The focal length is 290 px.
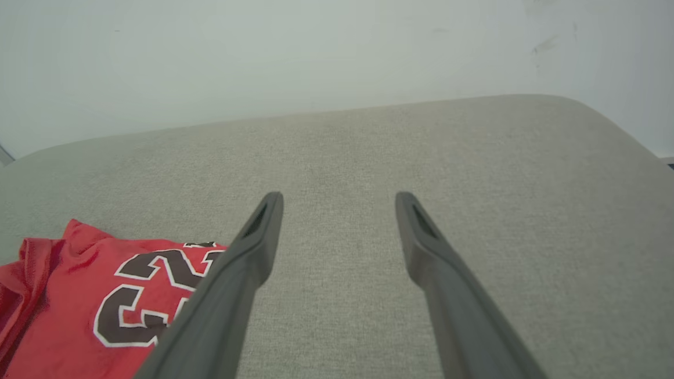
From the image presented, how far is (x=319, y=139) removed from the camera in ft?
1.30

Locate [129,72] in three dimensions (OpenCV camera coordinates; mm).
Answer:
(-474, -267, 630)

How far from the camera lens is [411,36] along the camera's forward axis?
1.767 feet

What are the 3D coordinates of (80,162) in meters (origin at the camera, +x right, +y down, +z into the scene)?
(-0.435, -0.045, 0.467)

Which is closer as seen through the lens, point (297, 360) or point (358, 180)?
point (297, 360)

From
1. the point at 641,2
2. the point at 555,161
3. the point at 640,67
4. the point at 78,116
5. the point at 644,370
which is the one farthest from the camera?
the point at 78,116

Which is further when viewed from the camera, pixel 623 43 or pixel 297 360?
pixel 623 43

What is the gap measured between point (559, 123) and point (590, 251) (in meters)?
0.21

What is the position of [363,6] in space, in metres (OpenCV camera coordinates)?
(0.048, -0.338, 0.514)

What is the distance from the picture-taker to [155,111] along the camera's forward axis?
27.12 inches

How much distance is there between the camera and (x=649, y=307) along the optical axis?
191mm

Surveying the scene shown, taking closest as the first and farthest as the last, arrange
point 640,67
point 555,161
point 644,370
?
1. point 644,370
2. point 555,161
3. point 640,67

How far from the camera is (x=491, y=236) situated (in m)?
0.25

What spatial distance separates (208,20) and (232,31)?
5.0cm

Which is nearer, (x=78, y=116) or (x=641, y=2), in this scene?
(x=641, y=2)

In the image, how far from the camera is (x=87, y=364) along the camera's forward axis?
188 mm

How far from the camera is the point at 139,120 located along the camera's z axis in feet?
2.33

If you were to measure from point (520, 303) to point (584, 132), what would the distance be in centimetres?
27.6

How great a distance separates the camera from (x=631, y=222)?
241 mm

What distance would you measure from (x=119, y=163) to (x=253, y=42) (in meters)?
0.34

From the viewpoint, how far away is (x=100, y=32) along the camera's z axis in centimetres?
57.7

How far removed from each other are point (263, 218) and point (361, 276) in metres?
0.16

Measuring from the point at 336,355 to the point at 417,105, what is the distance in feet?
1.25
